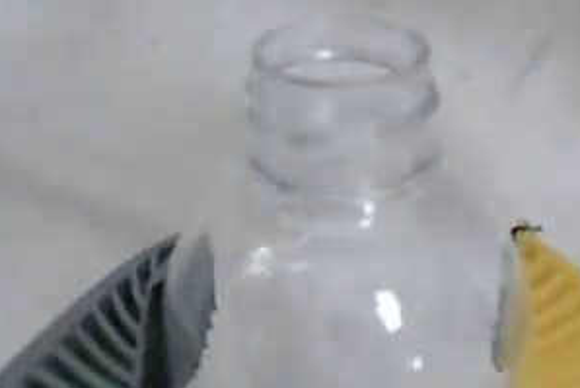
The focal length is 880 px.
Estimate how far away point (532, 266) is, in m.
0.14
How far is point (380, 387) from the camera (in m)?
0.13
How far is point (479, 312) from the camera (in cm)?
12.8
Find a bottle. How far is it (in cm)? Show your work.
Location: (335, 293)
Opposite edges: (166, 305), (499, 305)
Apparent span = 499 - 166 = 333 px
True span ≈ 4.9 cm
Depth = focal length × true span / apparent span = 880 × 4.9 / 333 = 12.9 cm
